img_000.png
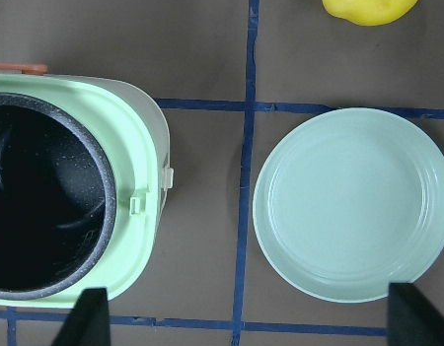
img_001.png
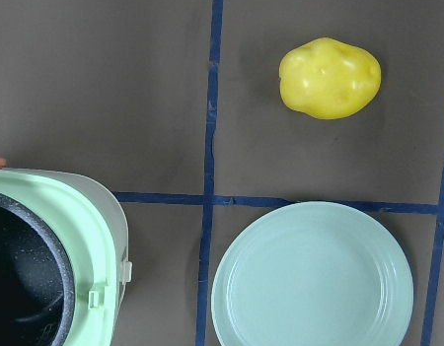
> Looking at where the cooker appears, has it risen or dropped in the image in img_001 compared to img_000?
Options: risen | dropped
dropped
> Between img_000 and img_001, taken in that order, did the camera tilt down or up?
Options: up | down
up
